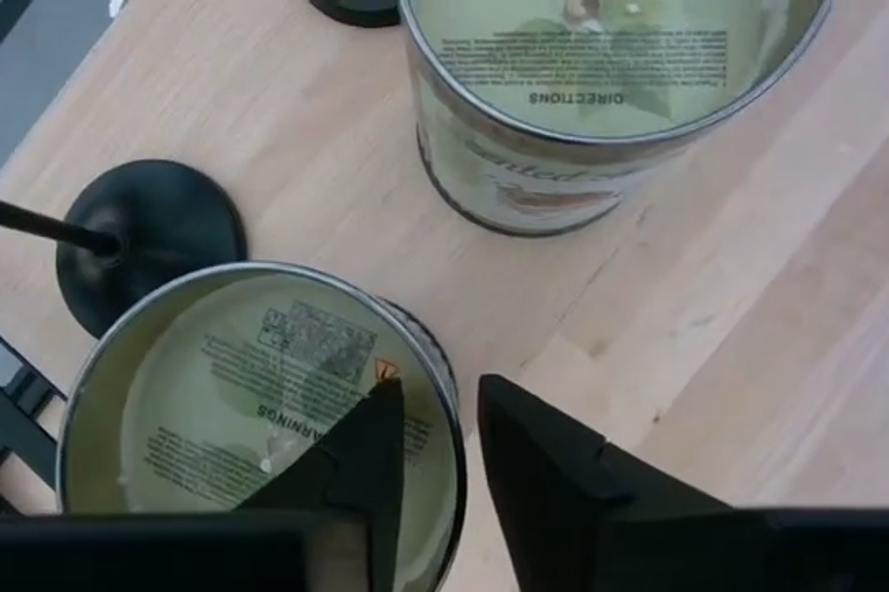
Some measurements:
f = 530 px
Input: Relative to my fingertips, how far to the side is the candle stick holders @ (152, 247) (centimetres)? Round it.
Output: 9 centimetres to the left, more or less.
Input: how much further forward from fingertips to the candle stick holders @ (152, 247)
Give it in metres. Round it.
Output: About 0.08 metres, forward only.
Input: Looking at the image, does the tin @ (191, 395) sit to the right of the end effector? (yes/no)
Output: No
